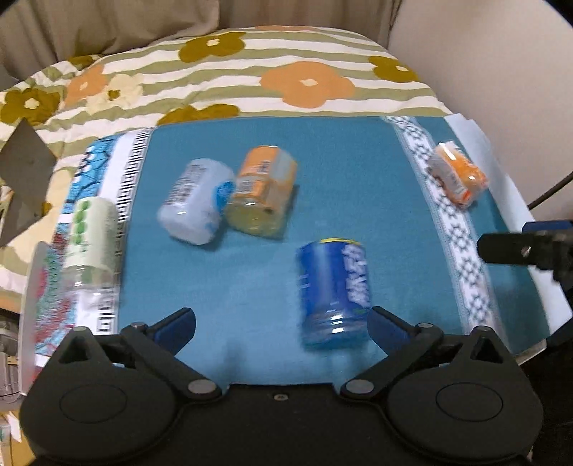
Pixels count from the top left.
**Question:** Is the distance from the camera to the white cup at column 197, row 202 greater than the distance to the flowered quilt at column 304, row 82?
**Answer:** no

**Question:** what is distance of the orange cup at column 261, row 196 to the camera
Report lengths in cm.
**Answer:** 24.5 centimetres, roughly.

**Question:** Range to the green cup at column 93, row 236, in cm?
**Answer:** About 22.4 centimetres from the camera.

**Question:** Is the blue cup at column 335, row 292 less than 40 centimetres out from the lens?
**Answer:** yes

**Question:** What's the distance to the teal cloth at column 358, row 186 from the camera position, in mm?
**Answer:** The depth is 329 millimetres.

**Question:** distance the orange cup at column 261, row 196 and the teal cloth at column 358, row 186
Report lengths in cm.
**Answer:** approx 14.8 centimetres

